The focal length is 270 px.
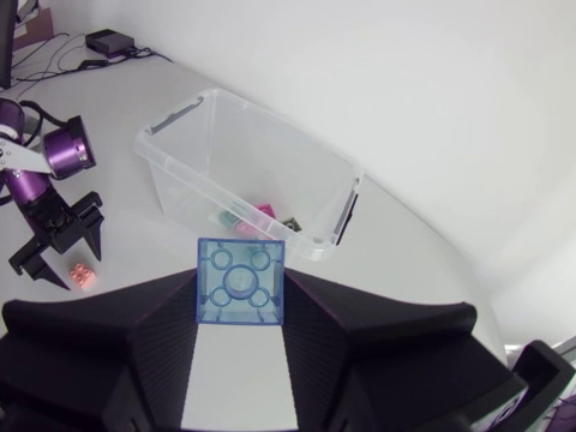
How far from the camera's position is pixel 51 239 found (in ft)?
0.81

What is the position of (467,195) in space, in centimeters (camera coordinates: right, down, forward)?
(43.8, -4.3, 55.6)

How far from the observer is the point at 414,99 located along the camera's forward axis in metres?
0.50

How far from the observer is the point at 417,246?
59.5 centimetres

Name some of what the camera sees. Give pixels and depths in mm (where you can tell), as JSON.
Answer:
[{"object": "blue brick", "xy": [241, 282], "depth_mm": 99}, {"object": "orange brick", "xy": [83, 275], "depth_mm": 315}, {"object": "container", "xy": [185, 156]}]

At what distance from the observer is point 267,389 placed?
336 mm

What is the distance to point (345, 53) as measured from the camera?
1.708 ft

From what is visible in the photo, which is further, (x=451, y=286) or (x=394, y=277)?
(x=451, y=286)

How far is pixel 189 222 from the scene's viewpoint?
0.41m

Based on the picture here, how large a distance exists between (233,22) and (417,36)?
473 millimetres

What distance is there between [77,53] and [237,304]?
1.20m

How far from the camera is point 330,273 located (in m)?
0.48

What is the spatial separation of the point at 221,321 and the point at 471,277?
2.427ft

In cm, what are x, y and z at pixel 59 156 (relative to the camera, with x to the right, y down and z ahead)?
(-25.6, -6.6, 22.4)

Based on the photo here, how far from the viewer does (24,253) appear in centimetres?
22.8

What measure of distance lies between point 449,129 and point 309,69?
0.35 m

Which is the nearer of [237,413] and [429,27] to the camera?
[237,413]

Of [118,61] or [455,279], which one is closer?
[455,279]
